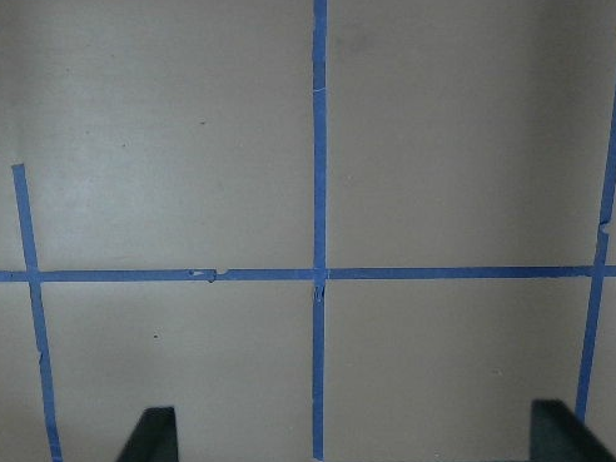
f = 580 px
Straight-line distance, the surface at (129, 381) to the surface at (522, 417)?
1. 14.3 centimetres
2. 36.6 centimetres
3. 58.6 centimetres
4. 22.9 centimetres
2
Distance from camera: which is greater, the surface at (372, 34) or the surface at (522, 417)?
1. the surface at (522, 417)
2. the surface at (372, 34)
1
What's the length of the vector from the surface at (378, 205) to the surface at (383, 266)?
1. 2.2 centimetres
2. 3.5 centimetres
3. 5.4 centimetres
3
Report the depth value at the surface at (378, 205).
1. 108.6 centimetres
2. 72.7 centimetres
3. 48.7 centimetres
3
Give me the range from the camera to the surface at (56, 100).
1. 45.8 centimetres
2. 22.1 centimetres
1
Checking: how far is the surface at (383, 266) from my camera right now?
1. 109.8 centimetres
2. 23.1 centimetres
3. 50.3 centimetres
3
